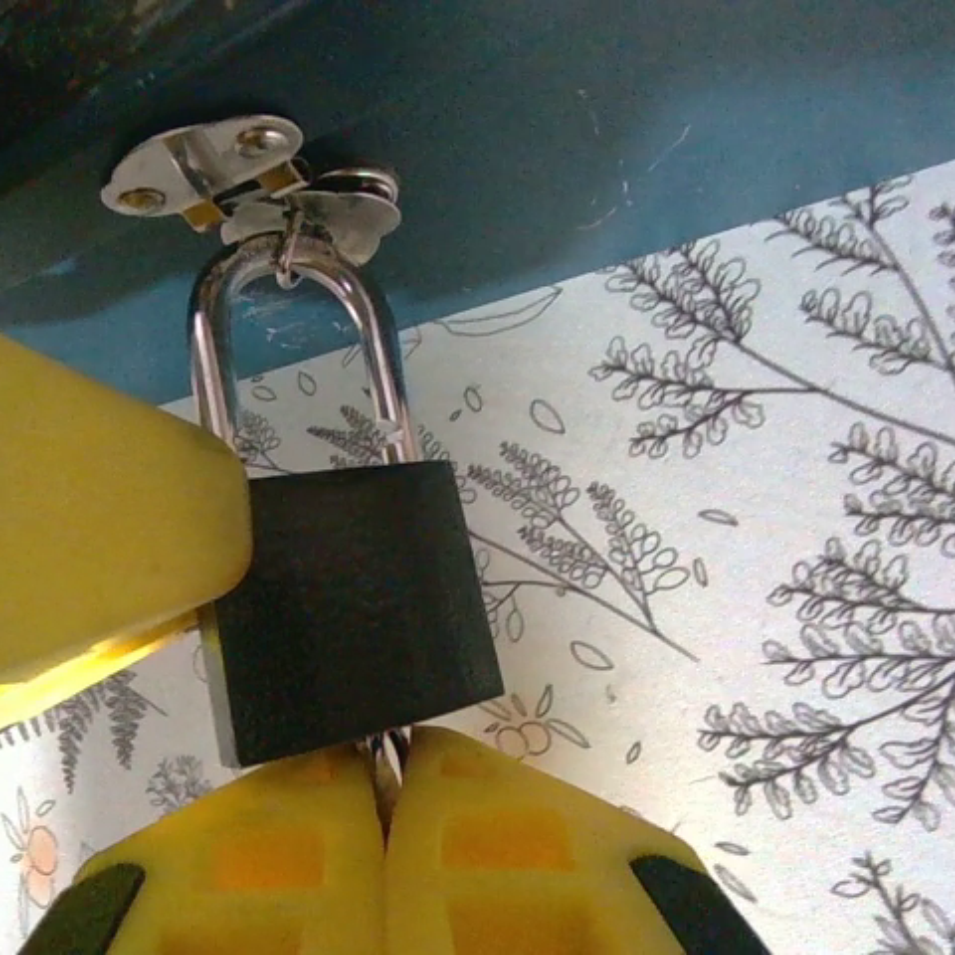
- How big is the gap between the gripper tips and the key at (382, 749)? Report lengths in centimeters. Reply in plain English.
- Straight-line range from the fingertips to the key at (382, 749): 1.2 cm.
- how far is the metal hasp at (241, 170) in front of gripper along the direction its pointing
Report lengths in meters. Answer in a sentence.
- The remaining forward travel before the fingers are even with the metal hasp at (241, 170) is 0.014 m.
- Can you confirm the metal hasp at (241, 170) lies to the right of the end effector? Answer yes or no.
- No
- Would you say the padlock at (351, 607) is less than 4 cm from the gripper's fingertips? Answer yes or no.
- Yes
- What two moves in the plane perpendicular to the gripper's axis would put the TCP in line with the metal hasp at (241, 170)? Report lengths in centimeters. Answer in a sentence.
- To line the gripper up with the metal hasp at (241, 170) in its own frame, it should move 1.5 cm left and 6.7 cm up.
